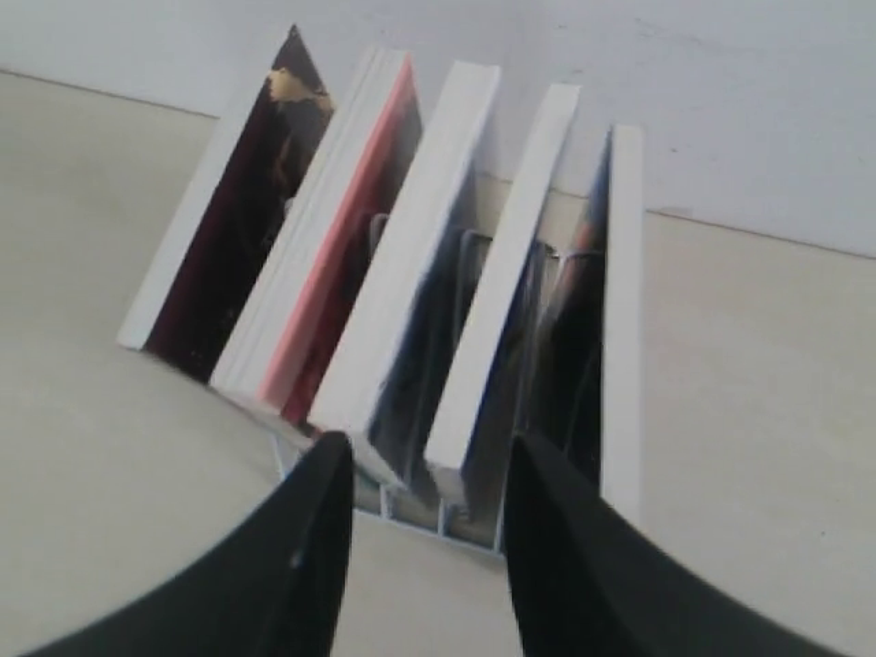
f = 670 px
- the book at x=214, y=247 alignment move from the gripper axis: Left: 8 centimetres, then up: 0 centimetres.
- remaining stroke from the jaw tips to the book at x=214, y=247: 14 centimetres.
